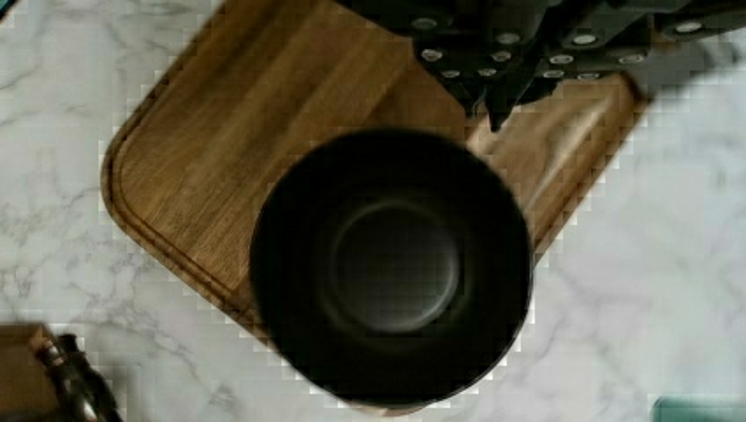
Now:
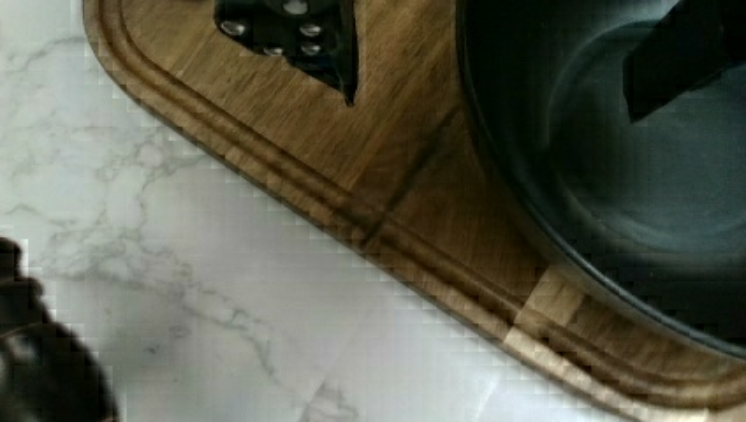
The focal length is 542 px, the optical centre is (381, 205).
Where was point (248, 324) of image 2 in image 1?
[185, 353]
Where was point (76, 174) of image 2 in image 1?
[99, 269]
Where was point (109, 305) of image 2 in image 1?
[118, 339]
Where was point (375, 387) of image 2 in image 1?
[245, 388]
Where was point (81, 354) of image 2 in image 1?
[100, 383]
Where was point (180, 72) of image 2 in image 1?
[151, 221]
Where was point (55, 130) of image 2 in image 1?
[88, 243]
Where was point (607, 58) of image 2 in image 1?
[368, 225]
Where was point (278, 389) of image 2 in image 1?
[199, 386]
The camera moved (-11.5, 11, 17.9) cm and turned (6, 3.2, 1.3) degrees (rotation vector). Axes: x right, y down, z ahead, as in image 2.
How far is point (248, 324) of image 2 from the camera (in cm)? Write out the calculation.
In image 1: (185, 353)
Lens distortion: small
Corrected for the turn = (185, 353) rotated by (-6, -3.2, -1.3) degrees = (146, 425)
Shift in x = 146 - 248 = -102 px
Pixels from centre = 146 - 381 = -235 px
Depth = (focal length * move right - pixels from centre * move ahead) / shift = (542 * (-11.5) - (-235) * 17.9) / (-102) = (-6233 - (-4206.5)) / (-102) = -2026.5 / (-102) = 19.9 cm
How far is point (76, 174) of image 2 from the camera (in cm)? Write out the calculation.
In image 1: (99, 269)
Lens distortion: small
Corrected for the turn = (99, 269) rotated by (-6, -3.2, -1.3) degrees = (56, 338)
Shift in y = 338 - 174 = 164 px
Pixels from centre = 338 - 205 = 133 px
Depth = (focal length * move down - pixels from centre * move ahead) / shift = (542 * 11 - 133 * 17.9) / 164 = (5962 - 2380.7) / 164 = 3581.3 / 164 = 21.8 cm
